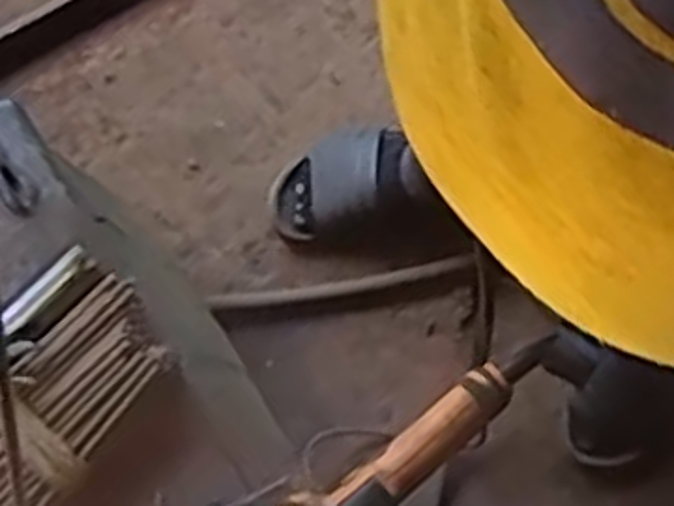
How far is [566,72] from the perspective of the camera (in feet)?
0.81

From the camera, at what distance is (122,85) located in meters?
1.29

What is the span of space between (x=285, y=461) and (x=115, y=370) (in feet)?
1.72

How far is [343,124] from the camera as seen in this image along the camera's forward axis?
1.25 m

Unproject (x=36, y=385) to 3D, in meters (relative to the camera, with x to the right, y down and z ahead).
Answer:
(-0.175, 0.077, 0.701)

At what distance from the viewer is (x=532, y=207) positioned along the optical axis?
0.978ft

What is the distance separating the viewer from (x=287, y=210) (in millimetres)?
1247

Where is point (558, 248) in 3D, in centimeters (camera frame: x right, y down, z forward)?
(6.0, -0.1, 30.4)

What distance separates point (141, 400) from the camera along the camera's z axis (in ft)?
2.31

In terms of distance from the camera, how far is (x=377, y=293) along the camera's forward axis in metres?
1.24

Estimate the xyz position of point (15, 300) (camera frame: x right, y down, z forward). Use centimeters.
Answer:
(-19.2, 2.8, 71.7)

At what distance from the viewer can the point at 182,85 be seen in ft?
4.23

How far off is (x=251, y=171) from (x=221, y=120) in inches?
2.68

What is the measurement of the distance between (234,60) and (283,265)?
239 mm

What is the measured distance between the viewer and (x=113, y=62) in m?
1.29
